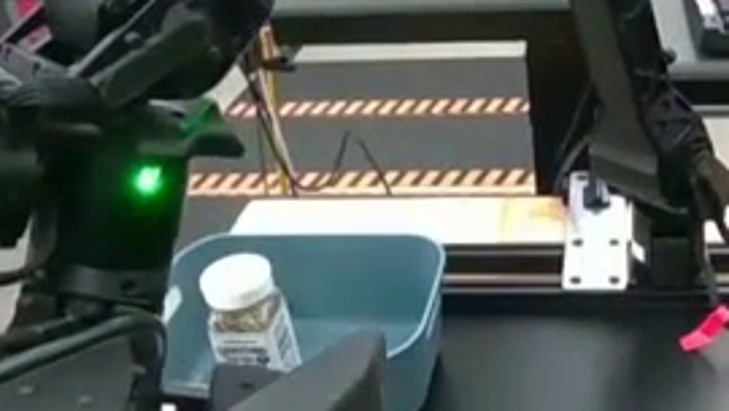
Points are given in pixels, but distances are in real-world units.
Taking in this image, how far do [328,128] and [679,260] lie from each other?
2.364 metres

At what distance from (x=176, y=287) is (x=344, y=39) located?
0.440 metres

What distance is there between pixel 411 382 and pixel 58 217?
275mm

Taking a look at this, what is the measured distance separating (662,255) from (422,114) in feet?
7.699

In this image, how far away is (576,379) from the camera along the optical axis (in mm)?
601

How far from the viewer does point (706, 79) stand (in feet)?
2.895

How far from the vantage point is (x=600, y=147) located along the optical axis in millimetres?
615

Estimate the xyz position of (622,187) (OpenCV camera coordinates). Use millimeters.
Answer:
(189, -13, 620)

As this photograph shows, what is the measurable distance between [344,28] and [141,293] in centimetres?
67.3

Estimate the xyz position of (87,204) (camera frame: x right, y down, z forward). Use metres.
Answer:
(-0.105, 0.000, 0.360)

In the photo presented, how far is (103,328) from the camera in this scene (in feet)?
1.196

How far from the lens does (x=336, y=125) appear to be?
297.2 centimetres

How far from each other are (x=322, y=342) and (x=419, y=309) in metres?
0.079

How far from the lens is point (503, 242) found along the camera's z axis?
0.739 meters

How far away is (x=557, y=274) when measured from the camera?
2.314ft

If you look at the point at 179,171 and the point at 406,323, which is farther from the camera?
the point at 406,323

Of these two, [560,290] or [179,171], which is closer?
[179,171]

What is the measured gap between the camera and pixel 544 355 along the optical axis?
627 mm

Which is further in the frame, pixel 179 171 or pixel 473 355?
pixel 473 355

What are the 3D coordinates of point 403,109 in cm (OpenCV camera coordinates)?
(14.3, -32.7, 300.6)

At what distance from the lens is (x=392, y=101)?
3085 mm
